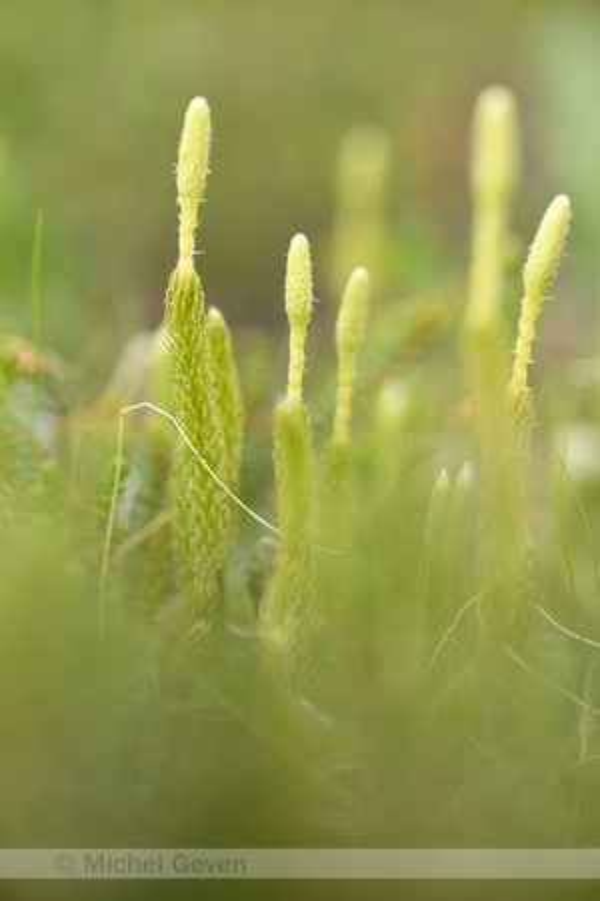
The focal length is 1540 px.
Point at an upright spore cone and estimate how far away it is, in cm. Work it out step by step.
Location: (193, 175)
Endpoints: (185, 267), (199, 97)
Apparent size = √((199 − 185)² + (267 − 97)²) = 171 px
Physical size ≈ 3.3 cm
Distance = focal length × physical size ÷ apparent size = 1540 × 3.3 ÷ 171 = 29.7 cm
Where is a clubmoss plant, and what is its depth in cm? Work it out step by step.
Location: (197, 395)
Endpoints: (189, 107), (201, 619)
Apparent size = √((201 − 189)² + (619 − 107)²) = 512 px
Physical size ≈ 10.1 cm
Distance = focal length × physical size ÷ apparent size = 1540 × 10.1 ÷ 512 = 30.4 cm
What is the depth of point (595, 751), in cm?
30.7
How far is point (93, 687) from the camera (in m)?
0.29
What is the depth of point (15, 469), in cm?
33.7
